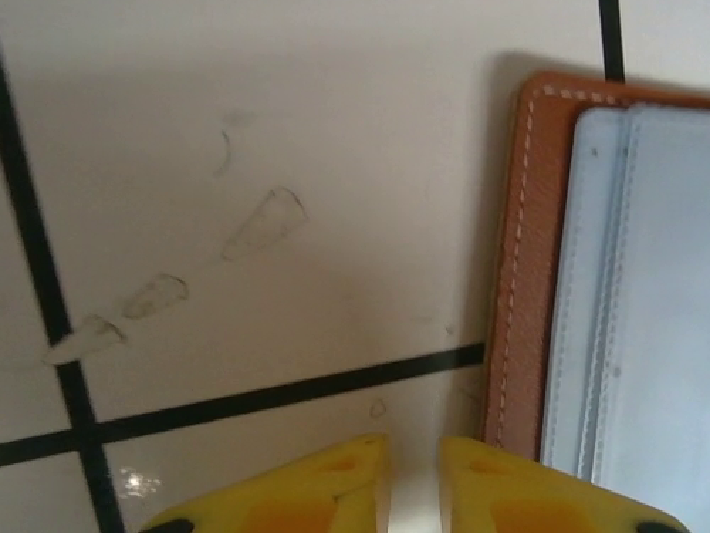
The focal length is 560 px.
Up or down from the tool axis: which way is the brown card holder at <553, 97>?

Go up.

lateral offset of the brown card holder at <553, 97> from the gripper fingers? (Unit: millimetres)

That's 23mm right.

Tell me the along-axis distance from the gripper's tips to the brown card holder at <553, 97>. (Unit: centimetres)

2.7cm forward.

